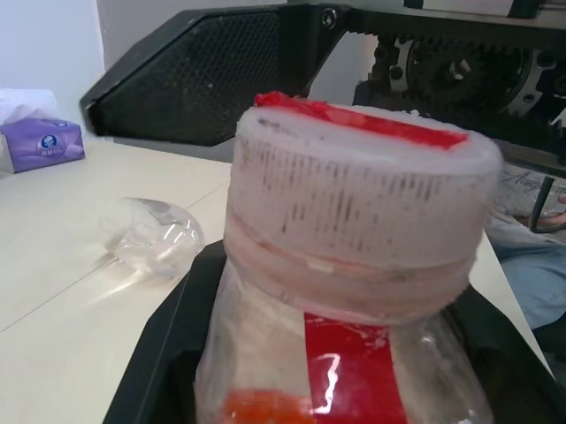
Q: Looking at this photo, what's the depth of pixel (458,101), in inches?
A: 4.2in.
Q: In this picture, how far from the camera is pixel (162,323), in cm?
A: 6.2cm.
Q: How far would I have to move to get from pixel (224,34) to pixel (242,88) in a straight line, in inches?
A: 0.5in.
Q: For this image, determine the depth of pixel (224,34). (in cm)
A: 7.5cm.
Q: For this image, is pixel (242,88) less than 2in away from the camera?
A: No.
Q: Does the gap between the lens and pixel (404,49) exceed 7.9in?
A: No.
